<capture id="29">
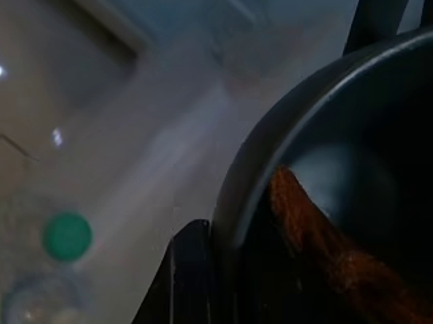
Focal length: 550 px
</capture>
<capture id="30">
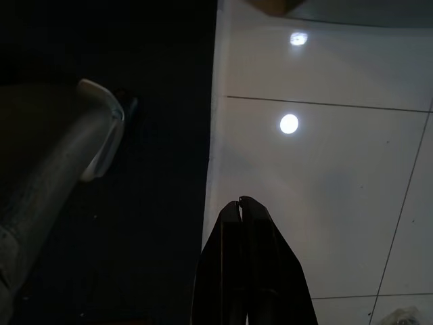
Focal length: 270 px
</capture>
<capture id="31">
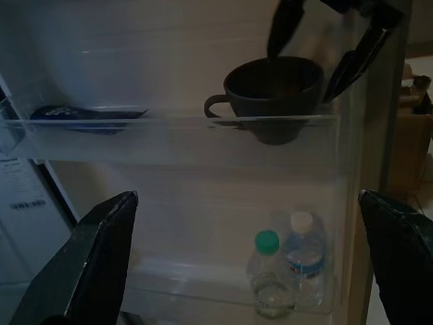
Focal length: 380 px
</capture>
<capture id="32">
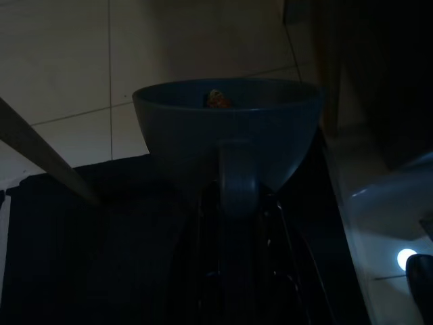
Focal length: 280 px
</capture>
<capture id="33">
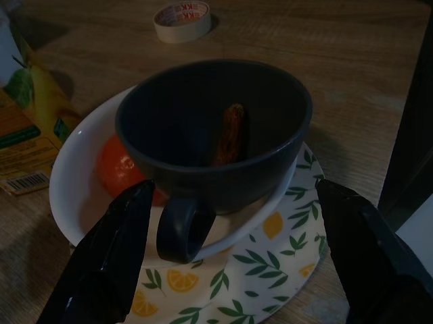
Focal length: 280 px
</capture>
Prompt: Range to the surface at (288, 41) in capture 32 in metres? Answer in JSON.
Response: {"estimate_m": 0.818}

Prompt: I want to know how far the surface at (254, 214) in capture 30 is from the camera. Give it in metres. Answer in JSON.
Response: {"estimate_m": 0.087}

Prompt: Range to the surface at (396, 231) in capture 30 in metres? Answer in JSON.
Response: {"estimate_m": 0.804}

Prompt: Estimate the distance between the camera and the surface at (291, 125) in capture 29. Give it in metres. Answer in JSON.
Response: {"estimate_m": 0.095}

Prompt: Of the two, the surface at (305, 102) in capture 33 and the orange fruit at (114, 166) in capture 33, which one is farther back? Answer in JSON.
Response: {"estimate": "orange fruit at (114, 166) in capture 33"}

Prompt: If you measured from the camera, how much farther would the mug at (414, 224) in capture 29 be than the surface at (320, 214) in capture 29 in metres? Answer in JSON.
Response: {"estimate_m": 0.031}

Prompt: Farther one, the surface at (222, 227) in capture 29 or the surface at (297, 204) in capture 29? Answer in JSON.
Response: {"estimate": "surface at (297, 204) in capture 29"}

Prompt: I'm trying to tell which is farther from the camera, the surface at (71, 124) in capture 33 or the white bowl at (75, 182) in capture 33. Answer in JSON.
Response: {"estimate": "surface at (71, 124) in capture 33"}

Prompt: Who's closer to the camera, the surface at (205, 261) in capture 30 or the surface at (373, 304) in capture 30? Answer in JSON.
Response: {"estimate": "surface at (205, 261) in capture 30"}

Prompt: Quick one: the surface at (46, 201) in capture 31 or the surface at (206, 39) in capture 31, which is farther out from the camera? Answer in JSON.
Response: {"estimate": "surface at (46, 201) in capture 31"}

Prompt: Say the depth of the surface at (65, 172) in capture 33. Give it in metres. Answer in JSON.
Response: {"estimate_m": 0.170}

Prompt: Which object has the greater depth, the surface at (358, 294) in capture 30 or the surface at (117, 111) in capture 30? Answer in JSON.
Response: {"estimate": "surface at (358, 294) in capture 30"}

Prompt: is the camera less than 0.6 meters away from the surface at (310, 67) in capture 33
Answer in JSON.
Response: {"estimate": true}

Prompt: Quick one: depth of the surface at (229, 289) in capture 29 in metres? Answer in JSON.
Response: {"estimate_m": 0.088}

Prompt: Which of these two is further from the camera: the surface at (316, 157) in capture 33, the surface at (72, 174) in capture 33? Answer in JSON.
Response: {"estimate": "surface at (316, 157) in capture 33"}

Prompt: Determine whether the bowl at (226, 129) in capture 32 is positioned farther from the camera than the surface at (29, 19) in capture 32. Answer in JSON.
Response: {"estimate": false}

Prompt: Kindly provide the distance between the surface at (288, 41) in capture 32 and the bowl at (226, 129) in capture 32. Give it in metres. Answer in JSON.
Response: {"estimate_m": 0.812}

